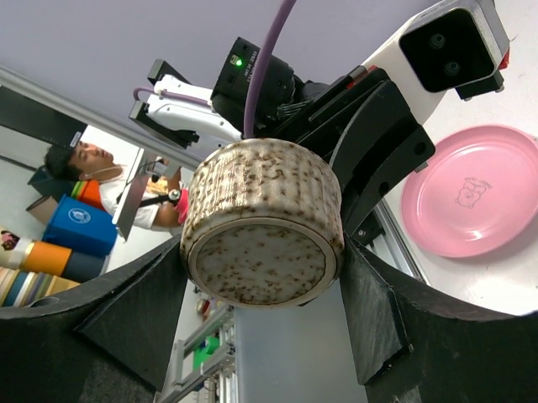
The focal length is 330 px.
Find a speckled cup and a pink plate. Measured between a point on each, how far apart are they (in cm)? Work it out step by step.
Speckled cup: pixel (262, 239), depth ≈ 12.2 cm
Pink plate: pixel (469, 203), depth ≈ 46.4 cm
Gap in the image plane ≈ 28.0 cm
Depth gap = 46.4 - 12.2 = 34.2 cm
Straight-line distance = √(gap in the image plane² + depth gap²) = √(28.0² + 34.2²) = 44.2 cm
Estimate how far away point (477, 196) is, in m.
0.46
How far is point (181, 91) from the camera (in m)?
0.43
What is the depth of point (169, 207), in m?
1.58
